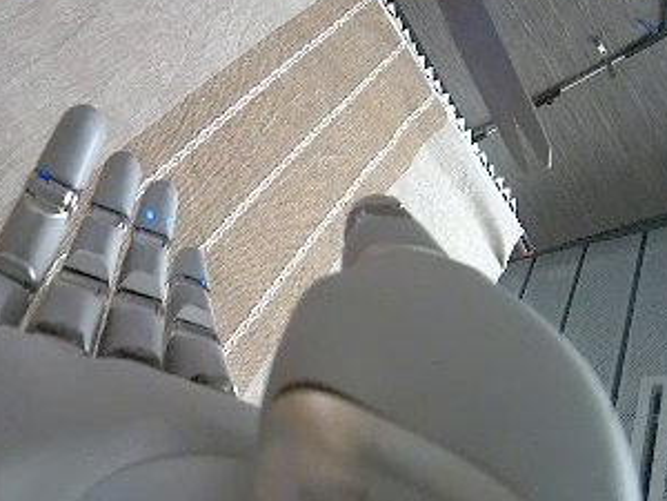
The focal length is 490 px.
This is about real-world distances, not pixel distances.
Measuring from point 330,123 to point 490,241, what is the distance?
0.43m

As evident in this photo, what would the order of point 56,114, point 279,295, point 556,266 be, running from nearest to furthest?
point 56,114 → point 279,295 → point 556,266

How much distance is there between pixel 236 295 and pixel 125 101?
0.917 ft

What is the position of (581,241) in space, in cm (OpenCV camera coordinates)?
(103.0, -3.8, 251.2)

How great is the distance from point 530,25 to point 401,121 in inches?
53.87

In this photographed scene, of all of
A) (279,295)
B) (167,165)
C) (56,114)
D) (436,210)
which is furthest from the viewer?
(436,210)

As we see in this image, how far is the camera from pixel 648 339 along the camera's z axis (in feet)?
6.25

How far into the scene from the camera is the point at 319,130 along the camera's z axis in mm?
849

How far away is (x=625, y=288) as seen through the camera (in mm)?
2167

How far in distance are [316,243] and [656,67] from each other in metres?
1.80

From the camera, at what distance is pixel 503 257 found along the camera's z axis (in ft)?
3.69

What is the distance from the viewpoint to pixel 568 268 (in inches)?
97.23

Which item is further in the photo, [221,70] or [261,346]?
[221,70]

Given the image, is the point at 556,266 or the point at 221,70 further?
the point at 556,266

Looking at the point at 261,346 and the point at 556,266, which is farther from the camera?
the point at 556,266

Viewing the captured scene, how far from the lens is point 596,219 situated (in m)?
2.43

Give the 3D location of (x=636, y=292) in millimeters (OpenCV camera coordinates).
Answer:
(1041, 139, 2120)

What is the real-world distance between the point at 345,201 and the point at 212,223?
10.77 inches

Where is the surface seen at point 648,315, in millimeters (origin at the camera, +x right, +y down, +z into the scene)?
(1013, 200, 2000)

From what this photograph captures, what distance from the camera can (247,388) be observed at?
62.8 cm

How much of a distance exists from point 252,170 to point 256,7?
284 mm

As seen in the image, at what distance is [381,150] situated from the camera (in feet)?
3.12

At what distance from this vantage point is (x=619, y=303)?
2.12 meters
